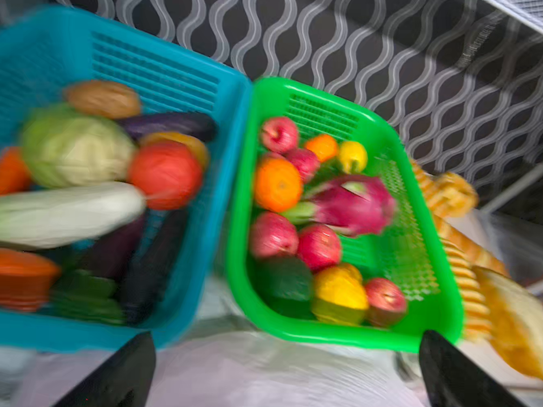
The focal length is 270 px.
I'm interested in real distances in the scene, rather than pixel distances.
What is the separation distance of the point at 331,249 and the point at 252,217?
0.11 metres

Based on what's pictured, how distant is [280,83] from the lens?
17.05 inches

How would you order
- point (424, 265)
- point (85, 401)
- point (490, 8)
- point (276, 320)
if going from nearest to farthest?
point (85, 401) < point (276, 320) < point (424, 265) < point (490, 8)

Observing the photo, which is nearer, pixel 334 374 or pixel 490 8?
pixel 334 374

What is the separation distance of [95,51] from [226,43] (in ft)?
0.59

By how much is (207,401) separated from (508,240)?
65.3 centimetres

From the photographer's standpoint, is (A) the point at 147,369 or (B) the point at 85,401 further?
(A) the point at 147,369

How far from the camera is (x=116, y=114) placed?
36.7 cm

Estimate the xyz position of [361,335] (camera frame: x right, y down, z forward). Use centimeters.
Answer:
(8.1, 11.0, 24.2)

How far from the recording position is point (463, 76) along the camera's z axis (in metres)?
0.43

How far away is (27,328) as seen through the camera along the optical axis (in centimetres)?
17.3

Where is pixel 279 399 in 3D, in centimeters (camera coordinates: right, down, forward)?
(0.9, 18.3, 27.8)

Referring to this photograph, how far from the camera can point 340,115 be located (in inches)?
18.48

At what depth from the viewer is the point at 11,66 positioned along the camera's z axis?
0.31 m

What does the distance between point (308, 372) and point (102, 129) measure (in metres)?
0.32

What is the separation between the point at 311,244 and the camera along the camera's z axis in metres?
0.33

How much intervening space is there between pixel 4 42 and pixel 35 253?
8.55 inches

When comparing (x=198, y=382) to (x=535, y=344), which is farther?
(x=535, y=344)

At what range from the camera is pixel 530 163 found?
545 mm

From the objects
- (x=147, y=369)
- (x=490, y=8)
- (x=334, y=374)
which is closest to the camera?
(x=147, y=369)

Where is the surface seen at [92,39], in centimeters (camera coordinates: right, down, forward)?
(-24.0, -20.7, 37.6)

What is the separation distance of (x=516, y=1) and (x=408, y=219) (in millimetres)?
245

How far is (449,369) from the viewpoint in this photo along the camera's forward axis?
7.8 centimetres
